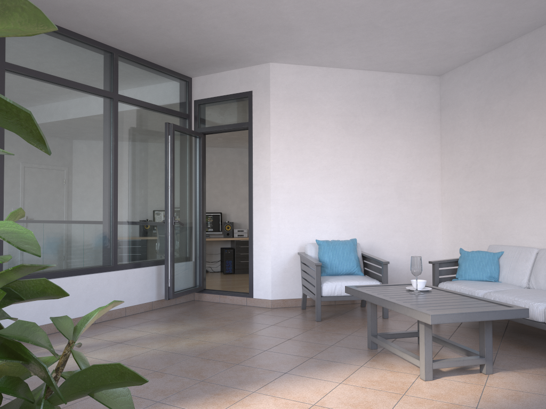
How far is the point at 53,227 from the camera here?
4.45 meters

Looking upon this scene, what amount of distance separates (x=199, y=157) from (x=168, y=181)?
31.0 inches

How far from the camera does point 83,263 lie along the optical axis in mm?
4731

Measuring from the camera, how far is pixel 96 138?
4.90m

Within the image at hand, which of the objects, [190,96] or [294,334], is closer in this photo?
[294,334]

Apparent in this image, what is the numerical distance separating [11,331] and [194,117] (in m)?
6.13

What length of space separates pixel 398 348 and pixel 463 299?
0.58 m

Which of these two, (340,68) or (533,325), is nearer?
(533,325)

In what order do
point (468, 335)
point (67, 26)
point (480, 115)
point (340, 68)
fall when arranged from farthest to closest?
point (340, 68)
point (480, 115)
point (67, 26)
point (468, 335)

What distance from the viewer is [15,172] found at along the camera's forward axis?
13.6 ft

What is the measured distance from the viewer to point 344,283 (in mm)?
4878

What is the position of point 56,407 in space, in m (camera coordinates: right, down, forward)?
(-0.12, 0.12, 0.27)

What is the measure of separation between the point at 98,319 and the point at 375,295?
9.43ft

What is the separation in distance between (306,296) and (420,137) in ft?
8.34

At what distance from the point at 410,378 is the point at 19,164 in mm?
3634

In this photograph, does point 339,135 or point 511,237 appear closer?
point 511,237

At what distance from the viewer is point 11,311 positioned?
13.2 ft

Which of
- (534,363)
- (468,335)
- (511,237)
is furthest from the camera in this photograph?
(511,237)

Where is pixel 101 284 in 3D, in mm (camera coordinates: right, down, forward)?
(-1754, 816, 4839)

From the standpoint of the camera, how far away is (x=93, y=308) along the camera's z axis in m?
4.75

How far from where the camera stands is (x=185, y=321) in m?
4.85

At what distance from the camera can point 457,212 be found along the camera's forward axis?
229 inches

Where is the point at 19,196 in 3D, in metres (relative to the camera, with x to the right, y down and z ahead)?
(-2.23, -0.07, 4.17)
